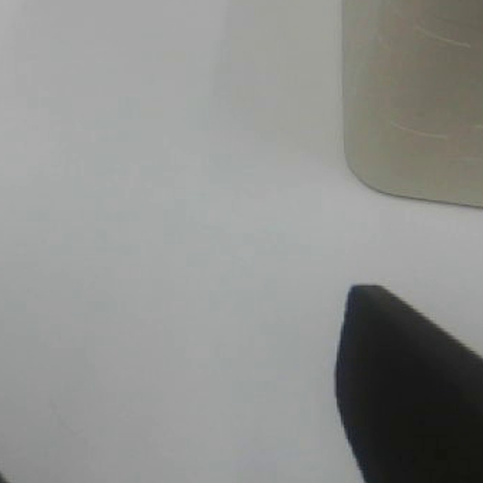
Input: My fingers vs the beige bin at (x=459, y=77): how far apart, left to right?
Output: 0.156 m to the right.
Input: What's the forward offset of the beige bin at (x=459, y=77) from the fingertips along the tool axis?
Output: 0.226 m.
